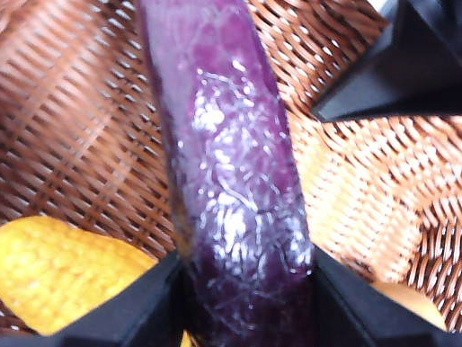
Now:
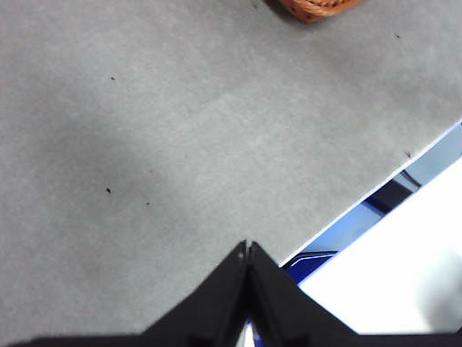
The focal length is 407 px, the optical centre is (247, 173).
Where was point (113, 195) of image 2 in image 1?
out of view
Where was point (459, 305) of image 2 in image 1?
out of view
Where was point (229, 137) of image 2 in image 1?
out of view
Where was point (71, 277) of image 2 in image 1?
out of view
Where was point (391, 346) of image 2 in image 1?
on the gripper
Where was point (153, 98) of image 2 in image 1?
out of view
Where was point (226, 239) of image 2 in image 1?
out of view
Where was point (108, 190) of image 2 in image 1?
out of view
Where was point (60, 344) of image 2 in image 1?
on the gripper
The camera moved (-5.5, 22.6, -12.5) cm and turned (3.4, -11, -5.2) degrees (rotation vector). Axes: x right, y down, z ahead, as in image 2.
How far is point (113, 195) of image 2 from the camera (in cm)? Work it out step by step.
Same point in image 1: out of view, so can't triangulate
Estimated depth ≈ 38.1 cm
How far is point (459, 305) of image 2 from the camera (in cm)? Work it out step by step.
Same point in image 1: out of view, so can't triangulate
Estimated depth ≈ 41.0 cm
